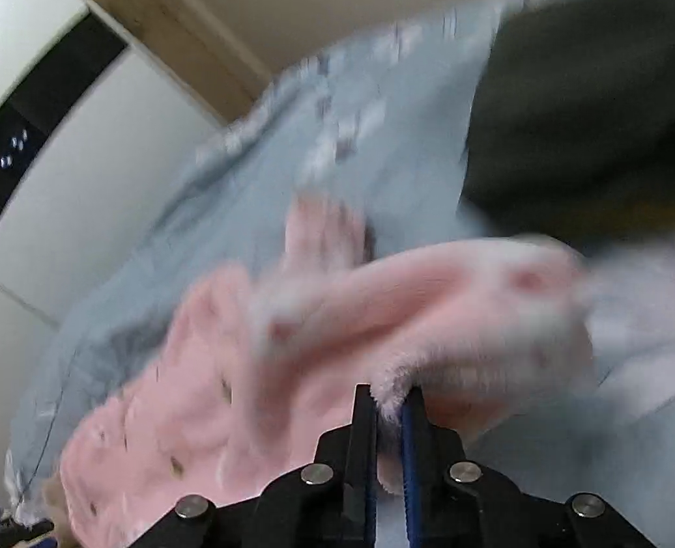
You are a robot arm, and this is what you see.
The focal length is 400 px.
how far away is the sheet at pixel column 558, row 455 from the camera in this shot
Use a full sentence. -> Along the camera's viewing axis, the sheet at pixel column 558, row 455 is 7.6 inches out.
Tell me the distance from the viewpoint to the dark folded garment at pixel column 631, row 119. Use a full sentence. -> Along the camera's viewing axis, the dark folded garment at pixel column 631, row 119 is 6.5 inches out.
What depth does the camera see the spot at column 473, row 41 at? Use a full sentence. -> Measured from the camera, the spot at column 473, row 41 is 20.6 inches away.
